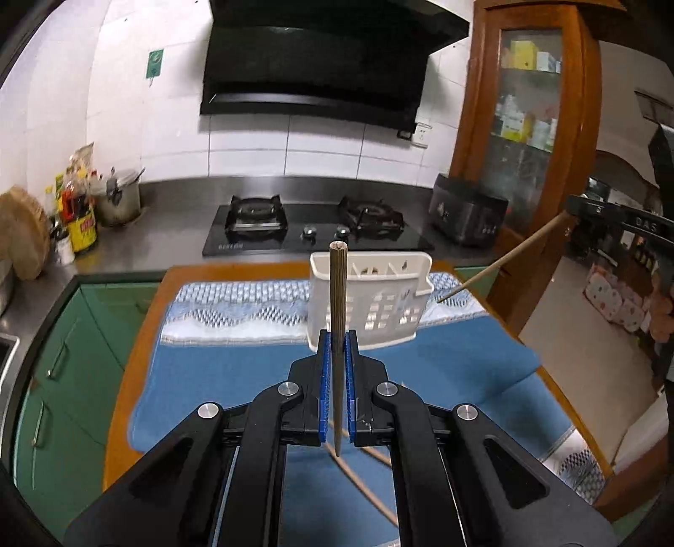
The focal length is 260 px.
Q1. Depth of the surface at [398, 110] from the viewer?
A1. Roughly 94.4 centimeters

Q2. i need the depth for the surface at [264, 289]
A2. Roughly 50.5 centimeters

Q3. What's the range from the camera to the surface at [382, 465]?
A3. Roughly 25.1 centimeters

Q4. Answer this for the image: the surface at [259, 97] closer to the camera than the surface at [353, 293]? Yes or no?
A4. No

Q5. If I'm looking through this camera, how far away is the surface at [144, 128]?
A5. Roughly 71.6 centimeters

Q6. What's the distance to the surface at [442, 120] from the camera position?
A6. Roughly 106.2 centimeters

